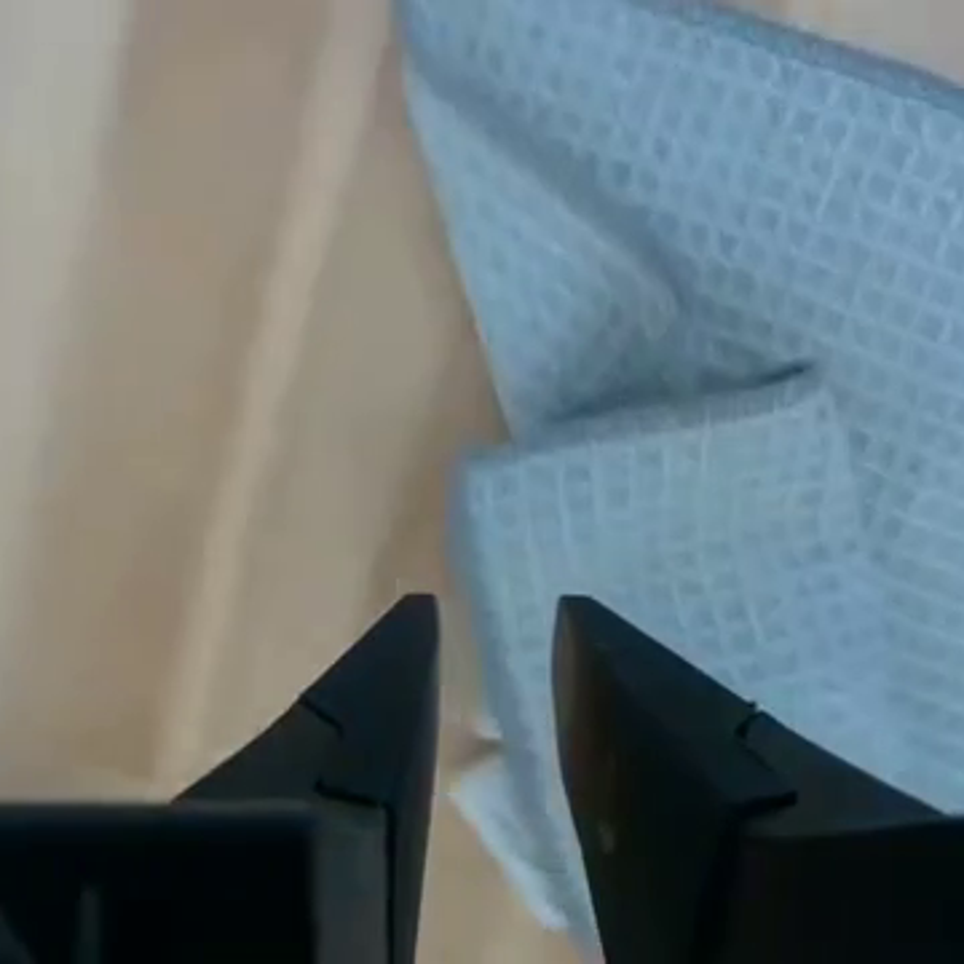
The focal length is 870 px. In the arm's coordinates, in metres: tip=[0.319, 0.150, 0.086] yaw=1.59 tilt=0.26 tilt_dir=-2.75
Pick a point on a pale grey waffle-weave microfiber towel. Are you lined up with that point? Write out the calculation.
Pale grey waffle-weave microfiber towel: pixel (879, 322)
Where the gripper would land: (509, 545)
Offset right in the picture ≈ 0.080 m
Offset up in the picture ≈ 0.046 m
Picture right, in the arm's axes = (cos(yaw), sin(yaw)) = (cos(1.59), sin(1.59)) = (-0.019, 1.000)
Picture up, in the arm's axes = (-sin(yaw), cos(yaw)) = (-1.000, -0.019)
Move = offset right × picture right + offset up × picture up = 0.080 × (-0.019, 1.000) + 0.046 × (-1.000, -0.019) = (-0.048, 0.079) m
Goal = tip + move = (0.319, 0.150) + (-0.048, 0.079) = (0.271, 0.229) m
Length of the move = √((-0.048)² + 0.079²) = 0.092 m
Lined up (within 0.02 m)? 0.092 ≥ 0.02, so no
